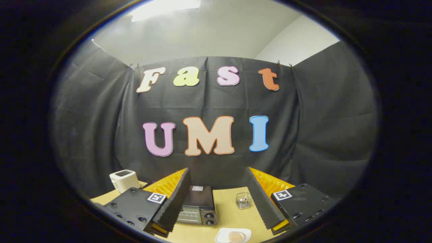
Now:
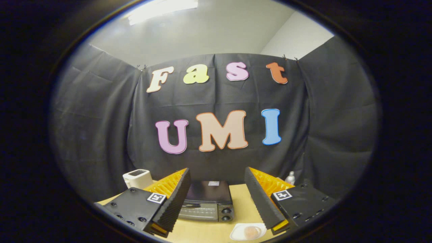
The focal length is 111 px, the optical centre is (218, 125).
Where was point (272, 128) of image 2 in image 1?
[259, 135]
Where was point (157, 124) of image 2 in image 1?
[144, 125]
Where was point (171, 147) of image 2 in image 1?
[157, 149]
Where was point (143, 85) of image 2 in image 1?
[134, 85]
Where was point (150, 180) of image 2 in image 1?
[136, 181]
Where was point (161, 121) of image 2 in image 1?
[149, 123]
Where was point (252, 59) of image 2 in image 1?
[246, 63]
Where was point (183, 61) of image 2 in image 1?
[176, 62]
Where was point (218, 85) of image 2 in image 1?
[207, 89]
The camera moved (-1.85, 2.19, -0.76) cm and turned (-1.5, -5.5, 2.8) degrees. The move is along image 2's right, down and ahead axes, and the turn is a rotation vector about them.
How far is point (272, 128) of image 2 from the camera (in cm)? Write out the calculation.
Same point in image 1: (259, 135)
Lens distortion: small
With the camera's turn undone = (259, 135) rotated by (1.5, 5.5, -2.8) degrees = (272, 130)
Disparity in y = 130 - 128 = 2 px, too small to triangulate
Depth by eye: about 78.3 cm
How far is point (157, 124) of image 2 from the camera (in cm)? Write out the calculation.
Same point in image 1: (144, 125)
Lens distortion: too large to triangulate
Depth by eye: about 84.6 cm
